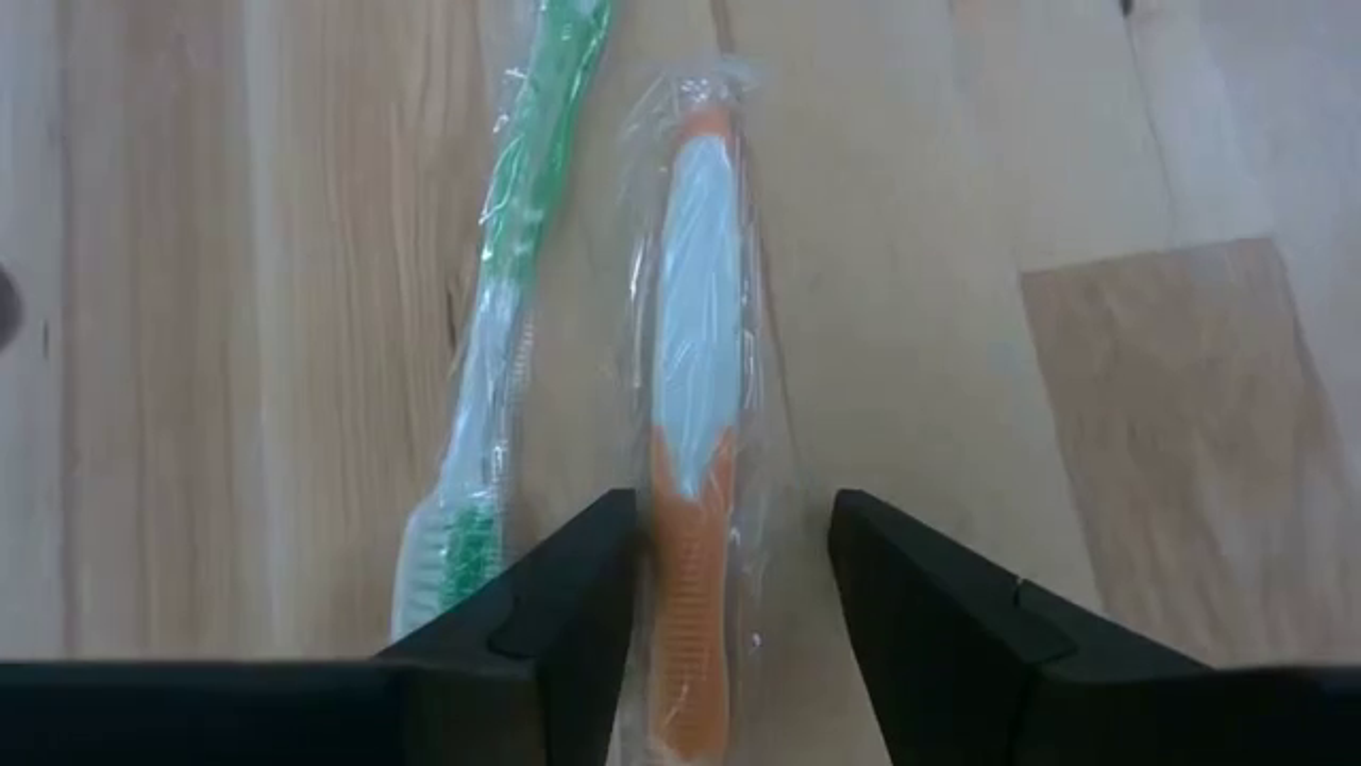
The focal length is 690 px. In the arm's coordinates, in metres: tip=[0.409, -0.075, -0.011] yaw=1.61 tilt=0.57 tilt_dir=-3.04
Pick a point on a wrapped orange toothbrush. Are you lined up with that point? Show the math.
Wrapped orange toothbrush: pixel (692, 405)
Spot straight below the gripper: (748, 509)
Gap right in the picture ~ -0.008 m
Gap up in the picture ~ 0.015 m
Picture right, in the arm's axes = (cos(yaw), sin(yaw)) = (cos(1.61), sin(1.61)) = (-0.039, 0.999)
Picture up, in the arm's axes = (-sin(yaw), cos(yaw)) = (-0.999, -0.039)
Move = gap right * picture right + gap up * picture up = -0.008 * (-0.039, 0.999) + 0.015 * (-0.999, -0.039) = (-0.015, -0.009) m
New position = tip + move = (0.409, -0.075) + (-0.015, -0.009) = (0.394, -0.084) m
Distance to move = sqrt((-0.015)**2 + (-0.009)**2) = 0.017 m
Lined up (within 0.02 m)? 0.017 < 0.02, so yes
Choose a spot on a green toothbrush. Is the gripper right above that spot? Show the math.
Green toothbrush: pixel (507, 339)
Spot straight below the gripper: (748, 509)
Gap right in the picture ~ -0.039 m
Gap up in the picture ~ 0.028 m
Picture right, in the arm's axes = (cos(yaw), sin(yaw)) = (cos(1.61), sin(1.61)) = (-0.039, 0.999)
Picture up, in the arm's axes = (-sin(yaw), cos(yaw)) = (-0.999, -0.039)
Move = gap right * picture right + gap up * picture up = -0.039 * (-0.039, 0.999) + 0.028 * (-0.999, -0.039) = (-0.026, -0.040) m
New position = tip + move = (0.409, -0.075) + (-0.026, -0.040) = (0.383, -0.115) m
Distance to move = sqrt((-0.026)**2 + (-0.040)**2) = 0.048 m
Lined up (within 0.02 m)? 0.048 >= 0.02, so no
